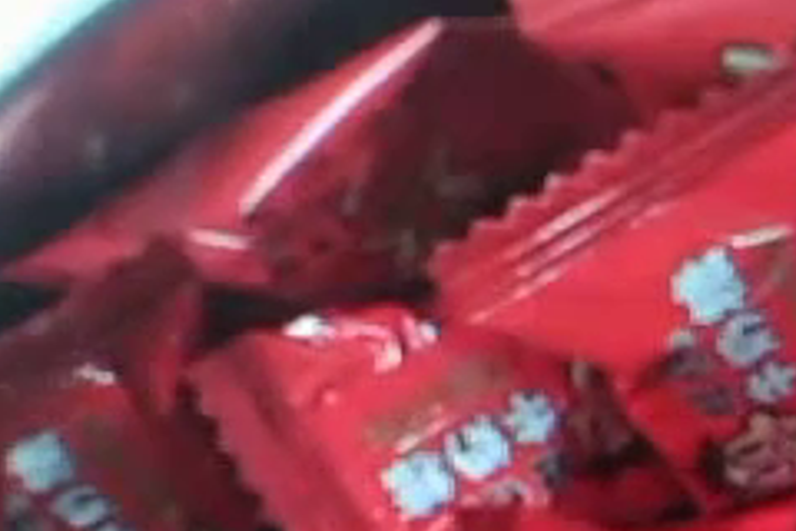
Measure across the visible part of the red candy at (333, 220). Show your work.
Physical span ~ 1.6 cm
Opposite edges: (273, 101), (370, 294)
Span in the image = sqrt((370 - 273)**2 + (294 - 101)**2) = 216 px
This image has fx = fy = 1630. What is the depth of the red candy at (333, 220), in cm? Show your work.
Distance from the camera = focal length * physical span / span in the image = 1630 * 1.6 / 216 = 12.1 cm
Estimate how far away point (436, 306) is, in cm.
12.2
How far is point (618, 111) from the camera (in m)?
0.111
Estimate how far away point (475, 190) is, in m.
0.122
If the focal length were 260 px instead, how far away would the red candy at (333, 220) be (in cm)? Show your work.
Distance from the camera = focal length * physical span / span in the image = 260 * 1.6 / 216 = 1.9 cm
